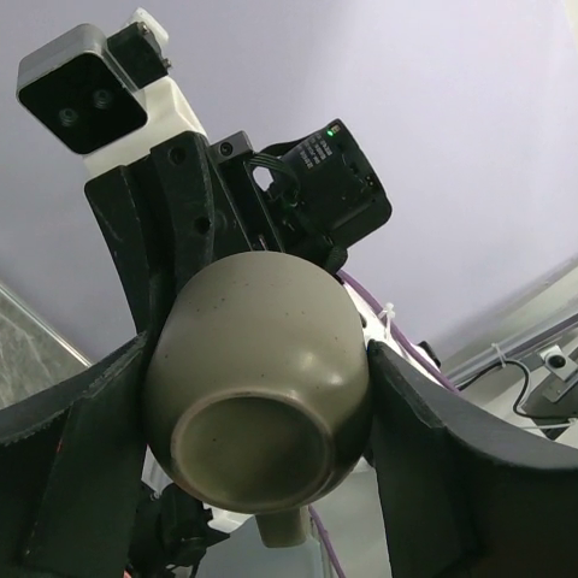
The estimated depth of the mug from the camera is one hundred three millimetres.
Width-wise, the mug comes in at sixty-one millimetres.
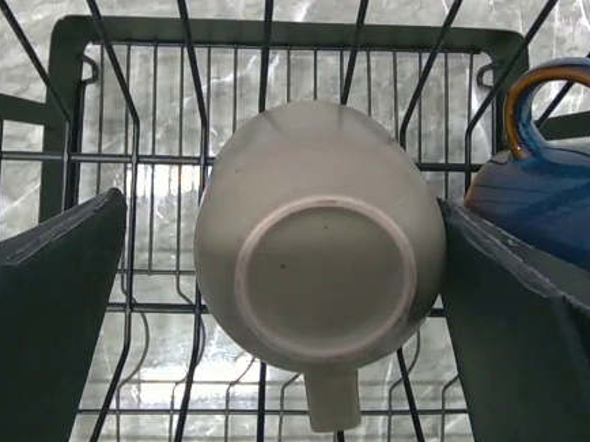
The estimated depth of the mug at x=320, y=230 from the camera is one hundred nine millimetres.
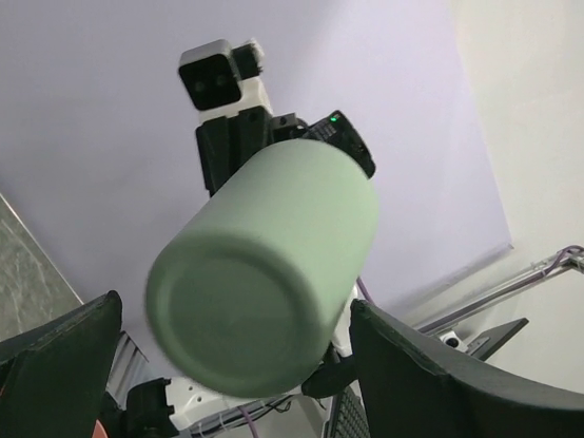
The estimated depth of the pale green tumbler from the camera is one hundred twenty-two millimetres.
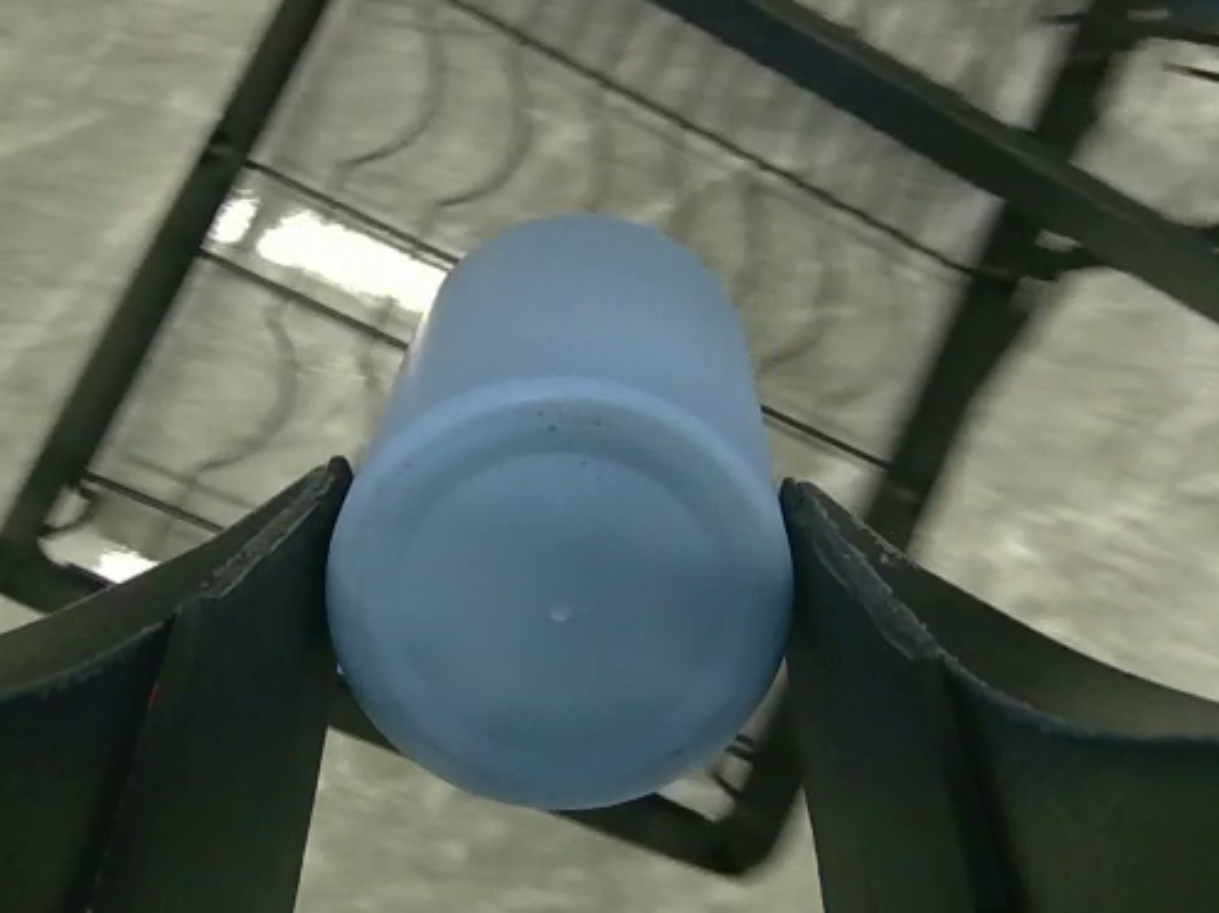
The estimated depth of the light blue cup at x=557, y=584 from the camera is one hundred twenty-one millimetres.
